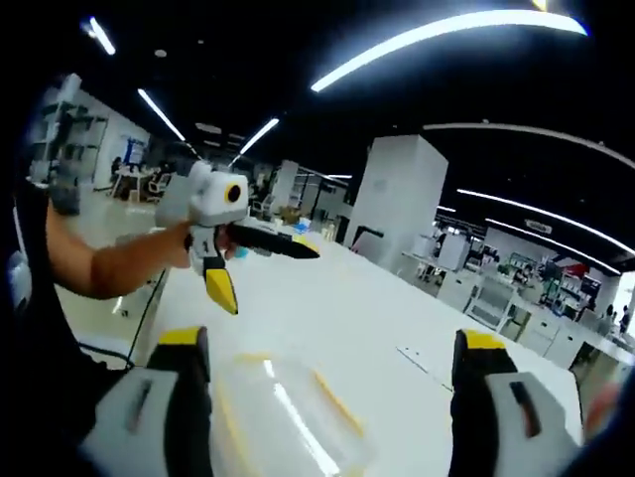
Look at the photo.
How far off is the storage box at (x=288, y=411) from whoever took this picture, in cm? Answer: Around 23.7 centimetres
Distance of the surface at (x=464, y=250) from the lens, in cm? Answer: Around 222.8 centimetres
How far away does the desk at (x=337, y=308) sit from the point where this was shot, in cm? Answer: Around 64.8 centimetres
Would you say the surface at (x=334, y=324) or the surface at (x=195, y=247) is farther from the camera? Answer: The surface at (x=334, y=324)
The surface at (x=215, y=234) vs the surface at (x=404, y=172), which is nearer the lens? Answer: The surface at (x=215, y=234)
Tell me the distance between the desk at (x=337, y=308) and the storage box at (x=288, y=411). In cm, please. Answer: Around 42.4 centimetres
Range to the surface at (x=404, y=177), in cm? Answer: Around 300.3 centimetres
